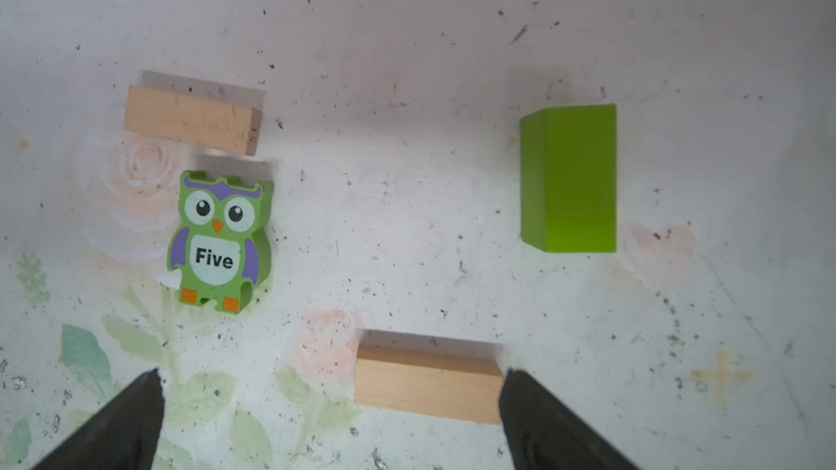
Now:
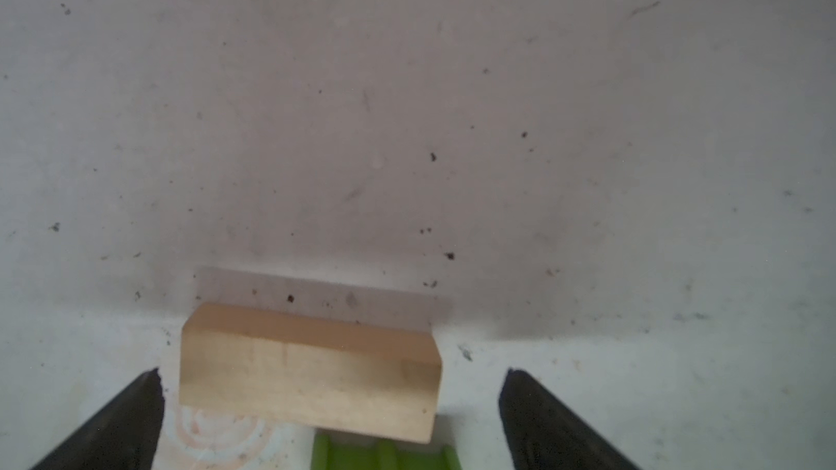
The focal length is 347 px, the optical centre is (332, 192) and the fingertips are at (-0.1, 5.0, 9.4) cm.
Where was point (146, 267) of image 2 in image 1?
[119, 70]
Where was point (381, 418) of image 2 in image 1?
[222, 138]
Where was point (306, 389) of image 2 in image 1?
[186, 121]
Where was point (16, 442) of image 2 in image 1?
[40, 174]
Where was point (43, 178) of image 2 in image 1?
[76, 21]
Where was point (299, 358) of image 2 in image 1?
[184, 103]
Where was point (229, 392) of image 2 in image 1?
[149, 123]
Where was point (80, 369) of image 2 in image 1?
[79, 131]
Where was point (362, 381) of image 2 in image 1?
[213, 116]
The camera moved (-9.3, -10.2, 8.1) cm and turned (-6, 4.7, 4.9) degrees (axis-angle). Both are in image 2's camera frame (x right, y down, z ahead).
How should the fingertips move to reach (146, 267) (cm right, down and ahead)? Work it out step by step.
Same point in image 1: (119, 70)
Lens distortion: small, but non-square pixels can throw off triangulation
Estimated depth ≈ 11.3 cm
Right of the camera ≈ -6.0 cm
Down from the camera ≈ 2.3 cm
Offset = (right, down, depth) − fingertips = (-6.0, 2.3, 11.3) − (-0.1, 5.0, 9.4) = (-5.9, -2.7, 1.9) cm
Between the fingers? no
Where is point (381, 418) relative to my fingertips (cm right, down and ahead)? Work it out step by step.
Same point in image 1: (222, 138)
Lens distortion: small
With the camera's turn undone = (222, 138) rotated by (6, -4.7, -4.9) degrees = (181, 109)
Shift in y = 109 − 418 = -309 px
Pixels from centre = 109 − 192 = -83 px
Depth = (focal length × move down − pixels from centre × move ahead) / shift = (347 × (-10.2) − (-83) × 8.1) / (-309) = (-3539.4 − (-672.3)) / (-309) = -2867.1 / (-309) = 9.3 cm
Right of the camera ≈ 1.3 cm
Down from the camera ≈ 5.6 cm
Offset = (right, down, depth) − fingertips = (1.3, 5.6, 9.3) − (-0.1, 5.0, 9.4) = (1.4, 0.6, -0.1) cm
Between the fingers? yes
